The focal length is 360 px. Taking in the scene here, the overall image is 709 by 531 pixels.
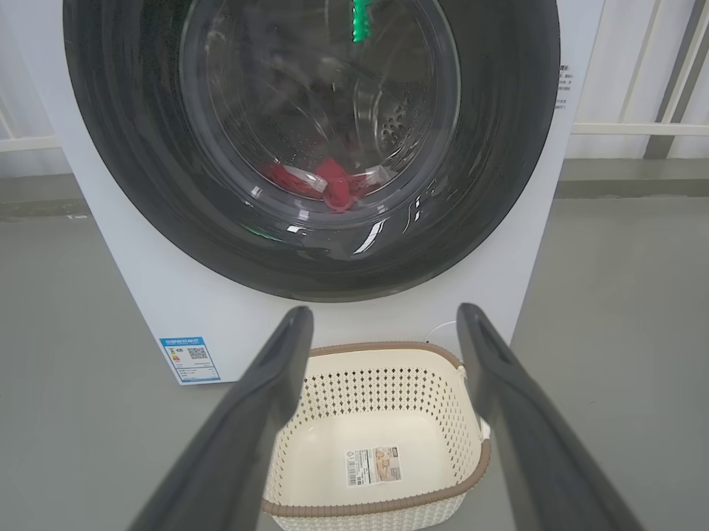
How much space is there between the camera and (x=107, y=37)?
0.359 meters

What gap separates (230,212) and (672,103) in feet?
5.786

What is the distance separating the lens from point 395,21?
1.315ft

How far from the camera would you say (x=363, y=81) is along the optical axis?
46.8cm

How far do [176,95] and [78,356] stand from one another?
0.657 m

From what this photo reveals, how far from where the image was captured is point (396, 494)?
50.1 centimetres

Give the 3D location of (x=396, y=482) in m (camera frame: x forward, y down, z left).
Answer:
(0.516, 0.325, -0.063)

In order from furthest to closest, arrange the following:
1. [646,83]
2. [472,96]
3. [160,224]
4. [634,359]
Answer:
[646,83] → [634,359] → [160,224] → [472,96]

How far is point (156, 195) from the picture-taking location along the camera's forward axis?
44.0 centimetres

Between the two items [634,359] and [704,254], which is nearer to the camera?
[634,359]

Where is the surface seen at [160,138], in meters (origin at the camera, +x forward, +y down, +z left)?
(0.424, -0.142, 0.215)

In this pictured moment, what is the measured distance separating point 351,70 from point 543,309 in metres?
0.678

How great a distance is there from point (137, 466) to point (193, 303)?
0.922 ft

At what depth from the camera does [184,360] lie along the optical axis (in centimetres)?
63.5

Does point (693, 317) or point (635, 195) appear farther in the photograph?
point (635, 195)

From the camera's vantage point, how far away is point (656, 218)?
117.8cm

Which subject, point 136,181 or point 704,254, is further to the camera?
point 704,254

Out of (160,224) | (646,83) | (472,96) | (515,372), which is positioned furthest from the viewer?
(646,83)

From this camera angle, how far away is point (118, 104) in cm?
38.9

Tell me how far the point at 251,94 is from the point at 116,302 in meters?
0.727

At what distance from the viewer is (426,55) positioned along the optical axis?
41.8 centimetres

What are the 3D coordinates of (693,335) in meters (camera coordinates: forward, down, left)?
(0.714, 0.155, -0.753)

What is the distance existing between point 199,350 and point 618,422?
731 mm
